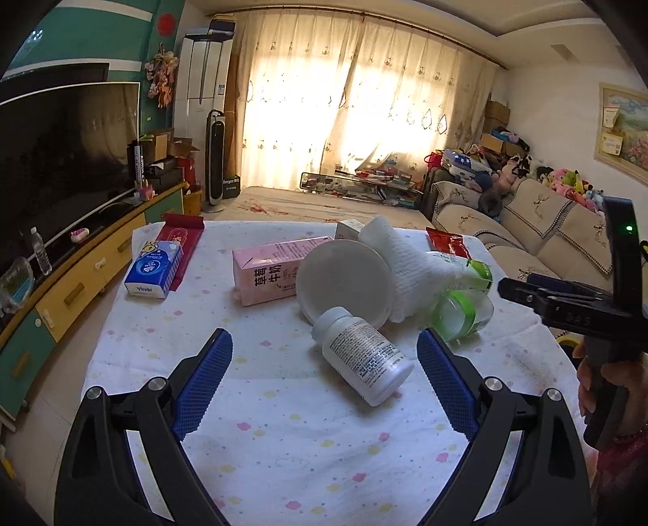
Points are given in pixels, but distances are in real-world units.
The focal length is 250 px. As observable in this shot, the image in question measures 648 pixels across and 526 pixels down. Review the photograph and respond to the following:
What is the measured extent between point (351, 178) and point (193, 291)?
2.443 meters

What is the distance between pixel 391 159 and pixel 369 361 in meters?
2.790

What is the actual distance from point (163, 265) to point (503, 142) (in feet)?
9.125

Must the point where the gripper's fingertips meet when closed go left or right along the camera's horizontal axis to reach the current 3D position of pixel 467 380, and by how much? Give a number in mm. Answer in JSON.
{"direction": "right", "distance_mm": 52}

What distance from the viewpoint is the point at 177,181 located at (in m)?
1.693

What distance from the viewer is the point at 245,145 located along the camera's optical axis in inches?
96.06

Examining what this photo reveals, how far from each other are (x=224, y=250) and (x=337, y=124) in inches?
101.03

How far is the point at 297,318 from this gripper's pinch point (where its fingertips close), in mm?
122

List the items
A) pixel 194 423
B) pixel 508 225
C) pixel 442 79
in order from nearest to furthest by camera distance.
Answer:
pixel 194 423, pixel 508 225, pixel 442 79

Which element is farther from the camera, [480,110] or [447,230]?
[480,110]

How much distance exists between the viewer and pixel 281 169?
2615 millimetres

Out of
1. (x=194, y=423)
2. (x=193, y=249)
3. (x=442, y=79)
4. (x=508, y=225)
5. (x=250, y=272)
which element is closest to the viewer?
(x=194, y=423)

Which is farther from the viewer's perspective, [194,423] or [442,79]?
[442,79]

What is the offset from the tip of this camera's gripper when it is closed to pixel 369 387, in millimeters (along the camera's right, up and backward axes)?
(33, -50, -29)

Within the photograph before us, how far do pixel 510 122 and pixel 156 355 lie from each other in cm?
338.4

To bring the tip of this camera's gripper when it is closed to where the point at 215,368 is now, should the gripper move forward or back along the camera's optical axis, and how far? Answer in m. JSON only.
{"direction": "back", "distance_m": 0.040}

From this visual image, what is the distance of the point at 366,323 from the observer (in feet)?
0.653

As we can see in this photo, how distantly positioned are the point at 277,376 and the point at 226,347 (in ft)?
0.334

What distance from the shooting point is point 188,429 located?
2.41 inches

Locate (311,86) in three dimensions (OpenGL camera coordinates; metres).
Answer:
(-0.118, 1.900, -2.120)

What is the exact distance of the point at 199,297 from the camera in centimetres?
25.0

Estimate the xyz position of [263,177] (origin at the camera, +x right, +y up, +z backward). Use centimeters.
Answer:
(-67.4, 101.1, -265.1)

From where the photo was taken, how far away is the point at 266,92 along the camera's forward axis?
7.004 feet

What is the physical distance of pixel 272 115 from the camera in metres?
2.283

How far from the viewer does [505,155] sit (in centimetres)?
181.3

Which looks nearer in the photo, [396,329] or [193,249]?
[396,329]

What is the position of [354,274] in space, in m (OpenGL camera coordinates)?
(0.028, -0.007, -0.220)
